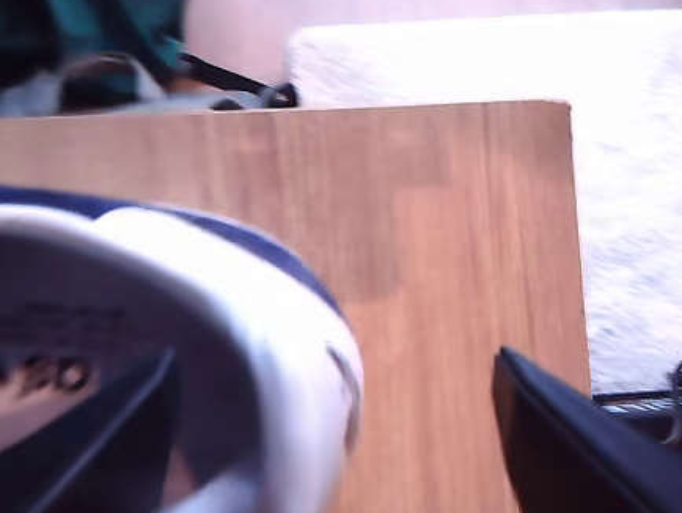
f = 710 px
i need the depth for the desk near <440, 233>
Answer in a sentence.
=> The desk near <440, 233> appears at a camera distance of 8.9 in.
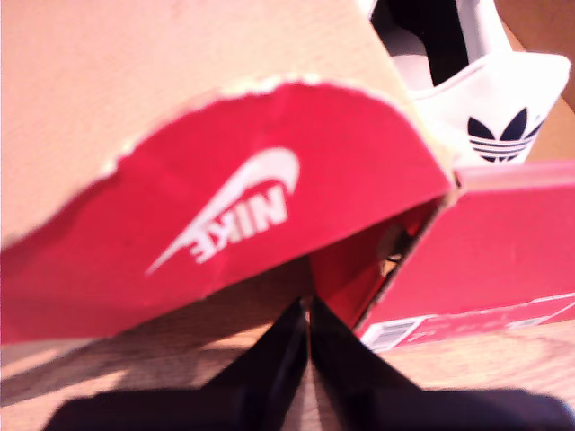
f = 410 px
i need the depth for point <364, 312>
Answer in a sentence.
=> Point <364, 312> appears at a camera distance of 4.6 in.
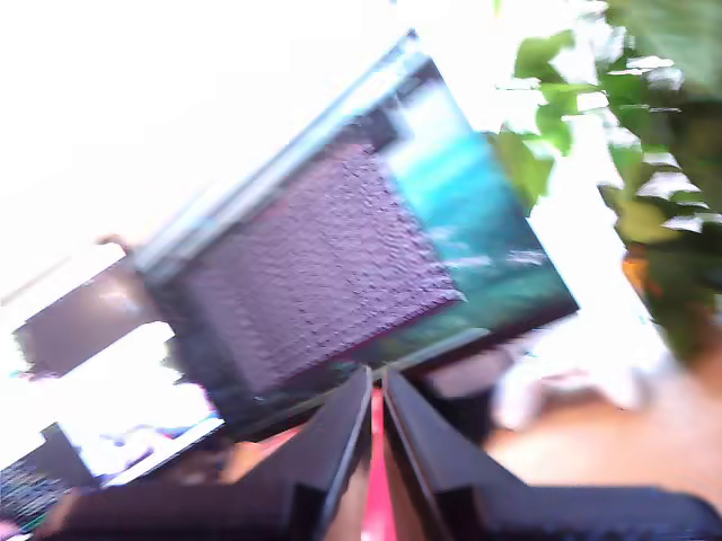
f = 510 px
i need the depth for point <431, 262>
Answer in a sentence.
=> Point <431, 262> appears at a camera distance of 20.0 in.
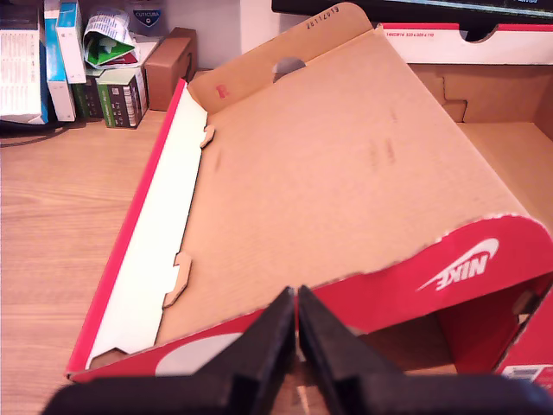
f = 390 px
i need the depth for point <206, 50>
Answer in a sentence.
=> Point <206, 50> appears at a camera distance of 22.9 in.
